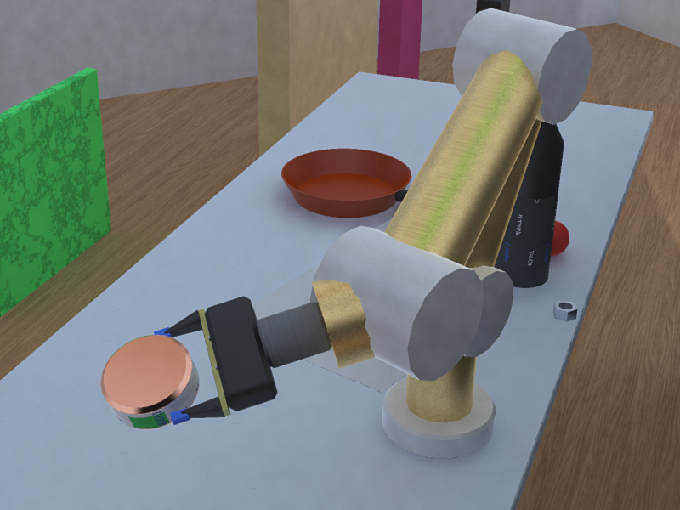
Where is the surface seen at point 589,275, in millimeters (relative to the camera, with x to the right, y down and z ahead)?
(404, 34, 1770)

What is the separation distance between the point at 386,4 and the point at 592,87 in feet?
4.154

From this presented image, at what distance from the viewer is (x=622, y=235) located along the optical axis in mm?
3429

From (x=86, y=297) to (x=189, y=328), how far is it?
2.088 meters

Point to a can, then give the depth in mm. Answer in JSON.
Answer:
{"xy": [150, 381], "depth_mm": 980}

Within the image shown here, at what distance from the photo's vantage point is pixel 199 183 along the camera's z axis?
147.04 inches

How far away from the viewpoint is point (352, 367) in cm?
152.2

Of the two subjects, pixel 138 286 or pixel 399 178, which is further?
pixel 399 178

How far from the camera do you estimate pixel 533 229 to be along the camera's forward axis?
5.516 ft

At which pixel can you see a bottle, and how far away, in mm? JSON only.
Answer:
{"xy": [534, 213], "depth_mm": 1669}

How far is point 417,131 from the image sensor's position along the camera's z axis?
2325 mm

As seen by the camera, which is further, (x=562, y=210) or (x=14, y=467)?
(x=562, y=210)

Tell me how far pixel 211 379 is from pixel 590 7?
4445 millimetres

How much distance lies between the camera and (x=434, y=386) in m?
1.331

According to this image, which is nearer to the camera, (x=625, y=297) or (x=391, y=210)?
(x=391, y=210)

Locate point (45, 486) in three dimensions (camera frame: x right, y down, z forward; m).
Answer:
(-0.348, 0.273, 1.290)

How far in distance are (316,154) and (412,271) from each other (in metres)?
1.163

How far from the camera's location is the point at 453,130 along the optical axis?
1134mm

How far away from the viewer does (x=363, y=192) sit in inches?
80.08
